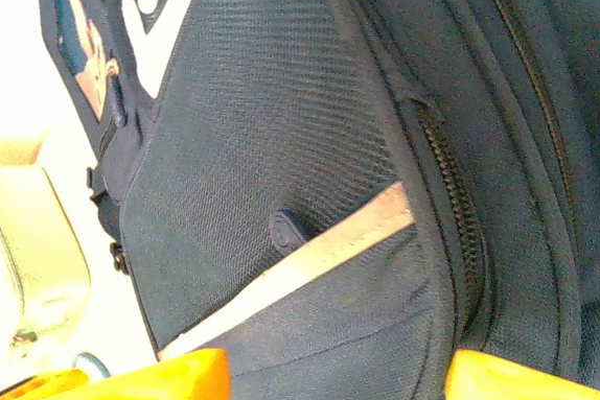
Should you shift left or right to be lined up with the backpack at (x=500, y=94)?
right

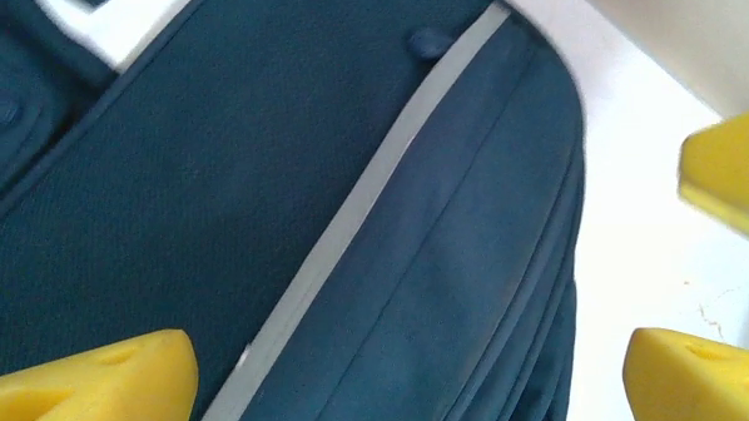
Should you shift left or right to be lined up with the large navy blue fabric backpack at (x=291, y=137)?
left

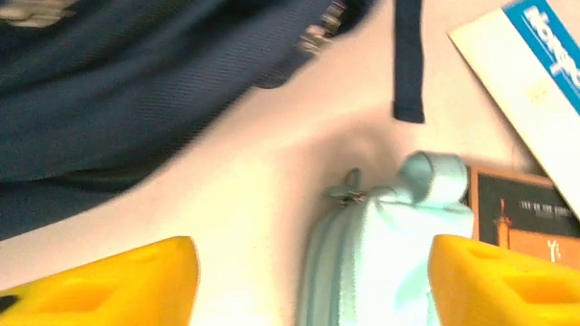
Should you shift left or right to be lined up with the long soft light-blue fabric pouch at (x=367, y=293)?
right

